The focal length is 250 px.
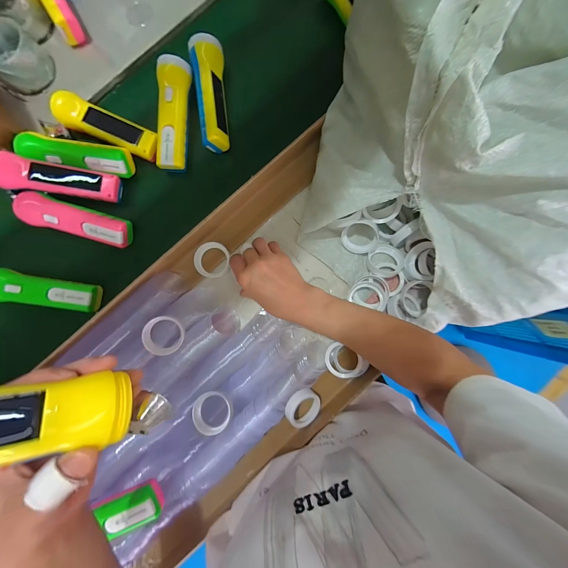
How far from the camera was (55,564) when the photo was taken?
0.191 meters

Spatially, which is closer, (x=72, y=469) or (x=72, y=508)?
(x=72, y=469)

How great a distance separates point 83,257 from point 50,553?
43.6cm

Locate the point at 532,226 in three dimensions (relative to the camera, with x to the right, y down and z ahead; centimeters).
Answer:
(25.5, -5.9, 25.3)

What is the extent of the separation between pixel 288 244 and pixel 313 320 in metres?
0.149

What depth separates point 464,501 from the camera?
0.177 m

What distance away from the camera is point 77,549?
204 mm

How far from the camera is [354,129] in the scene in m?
0.346

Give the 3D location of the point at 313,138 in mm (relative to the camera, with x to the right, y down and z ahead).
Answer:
(45, -223, 377)

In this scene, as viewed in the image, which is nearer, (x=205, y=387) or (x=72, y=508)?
(x=72, y=508)

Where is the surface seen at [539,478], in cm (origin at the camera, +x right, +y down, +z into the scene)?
(17.4, 13.2, 16.7)

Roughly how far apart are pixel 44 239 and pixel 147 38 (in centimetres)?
40.1

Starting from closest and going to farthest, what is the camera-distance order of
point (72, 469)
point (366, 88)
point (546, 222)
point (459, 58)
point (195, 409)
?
point (72, 469), point (459, 58), point (546, 222), point (366, 88), point (195, 409)

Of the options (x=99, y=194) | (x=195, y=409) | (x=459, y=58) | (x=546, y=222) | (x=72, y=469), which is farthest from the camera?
(x=99, y=194)

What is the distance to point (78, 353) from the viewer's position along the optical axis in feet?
1.126

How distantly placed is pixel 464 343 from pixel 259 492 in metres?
1.319

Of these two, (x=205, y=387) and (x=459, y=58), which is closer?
(x=459, y=58)

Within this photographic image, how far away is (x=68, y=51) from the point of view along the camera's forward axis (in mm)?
434

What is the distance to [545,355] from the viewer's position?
0.861 m

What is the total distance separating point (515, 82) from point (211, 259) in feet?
1.259

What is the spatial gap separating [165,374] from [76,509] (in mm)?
172

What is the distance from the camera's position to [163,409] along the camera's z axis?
23.2 centimetres

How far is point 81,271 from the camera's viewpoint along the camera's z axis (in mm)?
480
